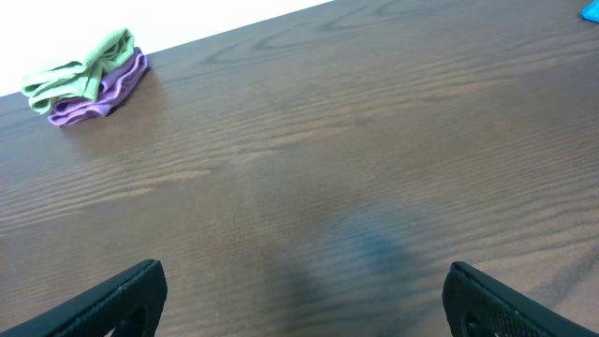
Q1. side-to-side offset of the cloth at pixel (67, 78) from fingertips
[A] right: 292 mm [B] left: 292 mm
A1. B

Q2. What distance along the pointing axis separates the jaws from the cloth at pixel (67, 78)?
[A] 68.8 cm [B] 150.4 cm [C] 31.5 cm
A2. C

